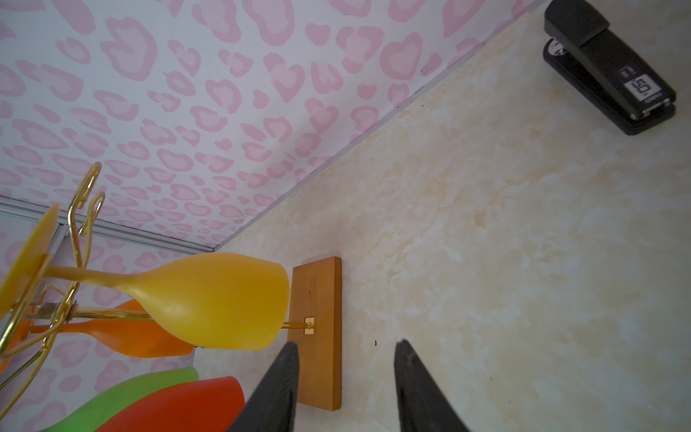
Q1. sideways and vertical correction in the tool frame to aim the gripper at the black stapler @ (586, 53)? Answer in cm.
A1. Right: 24.2 cm, then up: 11.6 cm

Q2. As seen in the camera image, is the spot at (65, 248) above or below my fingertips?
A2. Above

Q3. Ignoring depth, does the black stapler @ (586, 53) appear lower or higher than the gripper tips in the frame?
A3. Higher

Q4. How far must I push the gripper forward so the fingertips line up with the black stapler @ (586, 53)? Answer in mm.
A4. 215 mm

